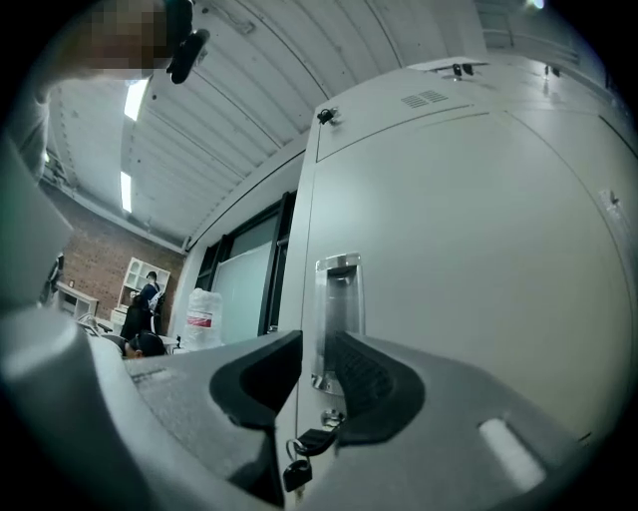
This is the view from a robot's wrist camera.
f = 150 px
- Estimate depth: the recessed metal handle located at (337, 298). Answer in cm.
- Looks like 12.2 centimetres.
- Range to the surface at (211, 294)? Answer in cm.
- Maybe 96.3 centimetres.
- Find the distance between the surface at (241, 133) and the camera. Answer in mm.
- It's about 1286 millimetres away.
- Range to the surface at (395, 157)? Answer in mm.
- 137 millimetres.
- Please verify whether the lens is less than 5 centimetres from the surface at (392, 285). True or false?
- false
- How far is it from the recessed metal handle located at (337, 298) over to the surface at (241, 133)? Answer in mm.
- About 2029 millimetres, straight-line.
